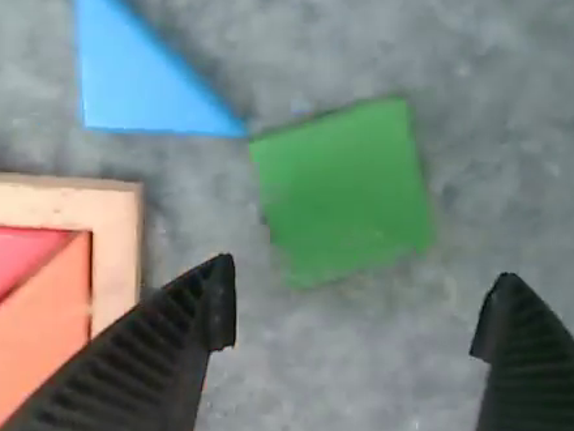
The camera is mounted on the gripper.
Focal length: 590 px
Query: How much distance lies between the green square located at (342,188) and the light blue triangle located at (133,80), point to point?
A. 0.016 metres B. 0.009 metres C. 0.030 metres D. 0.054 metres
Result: D.
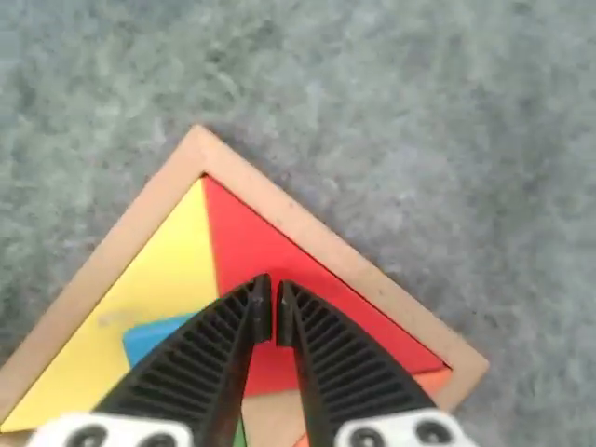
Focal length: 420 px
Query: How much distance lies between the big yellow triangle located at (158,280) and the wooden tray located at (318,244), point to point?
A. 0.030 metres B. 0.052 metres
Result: B.
